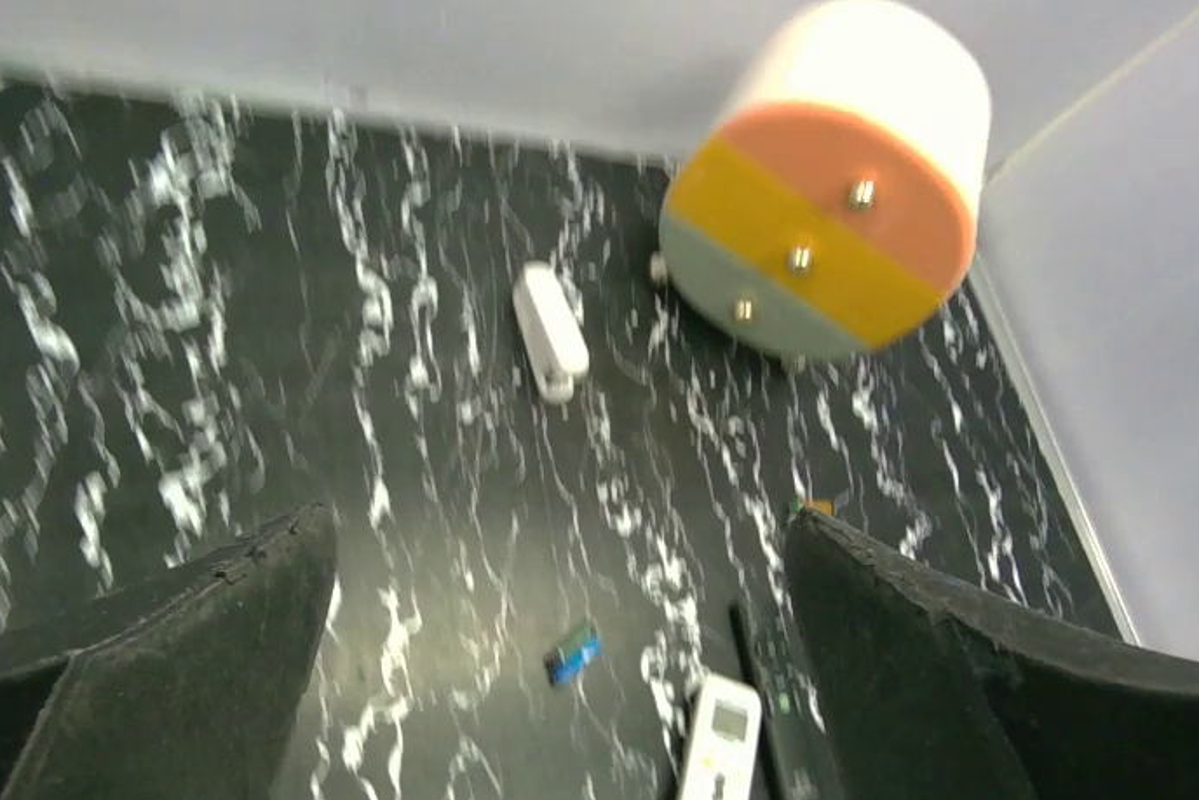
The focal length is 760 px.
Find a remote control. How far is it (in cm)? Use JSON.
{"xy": [715, 788], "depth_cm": 51.5}
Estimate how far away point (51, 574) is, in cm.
44.6
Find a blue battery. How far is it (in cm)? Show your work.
Position in the image: (565, 663)
Edge pixels: (549, 675), (599, 650)
Size in pixels = sqrt((599 - 549)**2 + (675 - 650)**2) = 56 px
Real size ~ 4.0 cm
Depth = focal length * real size / size in pixels = 760 * 4.0 / 56 = 54.3 cm
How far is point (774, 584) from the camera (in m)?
0.627
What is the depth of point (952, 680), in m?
0.085
